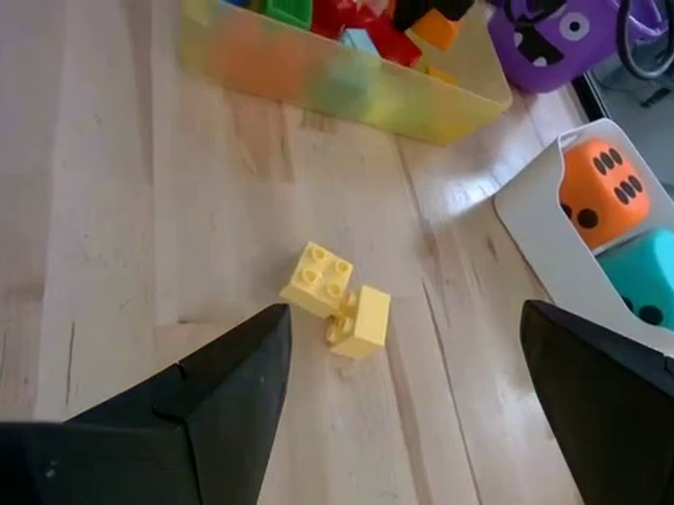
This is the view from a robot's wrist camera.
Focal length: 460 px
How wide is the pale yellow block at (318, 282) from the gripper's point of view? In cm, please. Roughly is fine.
3 cm or so.
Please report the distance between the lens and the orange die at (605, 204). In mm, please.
I'd say 358 mm.
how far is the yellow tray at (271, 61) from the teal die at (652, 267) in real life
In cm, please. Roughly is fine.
~31 cm
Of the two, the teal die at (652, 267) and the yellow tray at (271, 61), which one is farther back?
It's the teal die.
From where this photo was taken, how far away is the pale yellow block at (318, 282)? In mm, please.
I'd estimate 257 mm.
